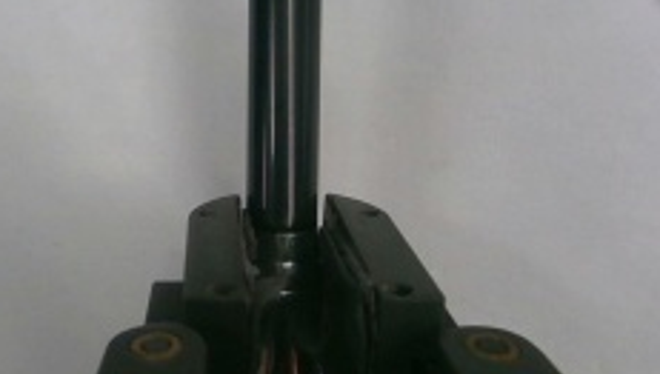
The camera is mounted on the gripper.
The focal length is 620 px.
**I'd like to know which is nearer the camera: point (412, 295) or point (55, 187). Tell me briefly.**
Point (412, 295) is closer to the camera.

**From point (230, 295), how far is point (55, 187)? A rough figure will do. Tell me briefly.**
Estimated: 0.08 m.

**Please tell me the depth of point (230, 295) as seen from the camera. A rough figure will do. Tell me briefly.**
Around 0.08 m.

